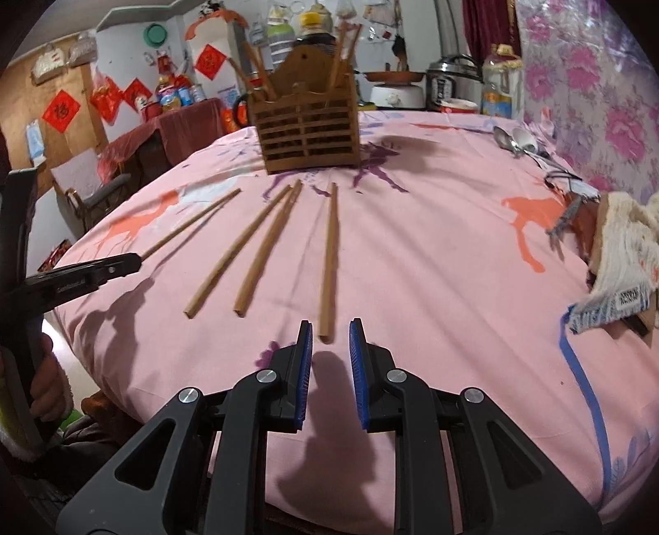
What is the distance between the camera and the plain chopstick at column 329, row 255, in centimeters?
Around 19.2 cm.
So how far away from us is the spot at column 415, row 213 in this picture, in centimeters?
It's about 21.8 cm away.
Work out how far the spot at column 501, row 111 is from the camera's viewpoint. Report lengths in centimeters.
It's about 53.7 cm away.
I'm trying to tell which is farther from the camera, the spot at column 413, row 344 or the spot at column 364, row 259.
My answer is the spot at column 364, row 259.
